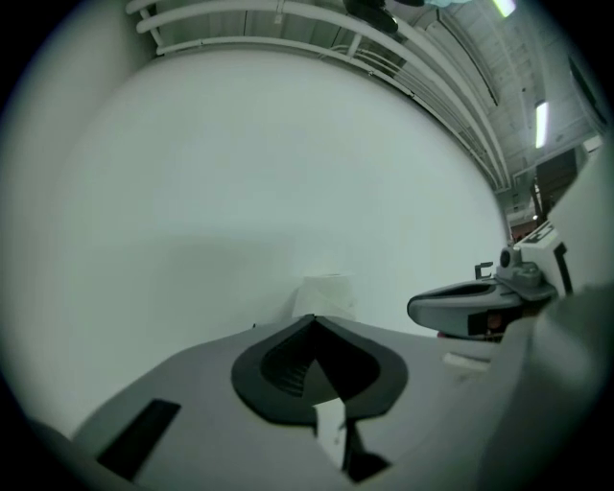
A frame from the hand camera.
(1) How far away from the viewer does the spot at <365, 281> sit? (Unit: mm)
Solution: 315mm
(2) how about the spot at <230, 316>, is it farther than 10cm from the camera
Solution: yep
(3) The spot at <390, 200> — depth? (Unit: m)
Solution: 0.396m
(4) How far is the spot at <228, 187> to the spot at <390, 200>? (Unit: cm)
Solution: 43.6cm
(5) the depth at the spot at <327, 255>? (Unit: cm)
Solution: 29.9cm
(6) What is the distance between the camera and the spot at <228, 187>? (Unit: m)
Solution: 0.266m
